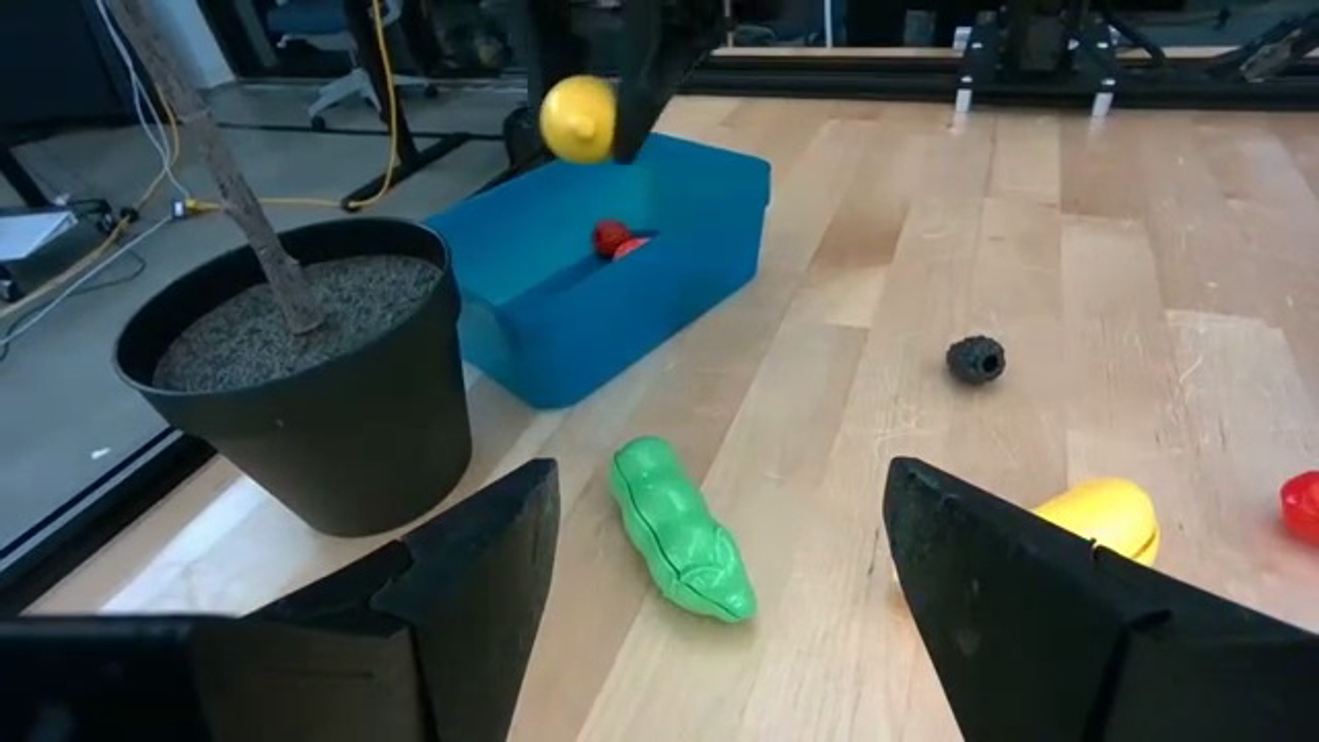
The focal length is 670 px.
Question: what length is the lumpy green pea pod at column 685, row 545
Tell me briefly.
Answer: Best guess, 7.8 cm.

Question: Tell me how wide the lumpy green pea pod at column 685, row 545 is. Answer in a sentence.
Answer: I'd estimate 2.9 cm.

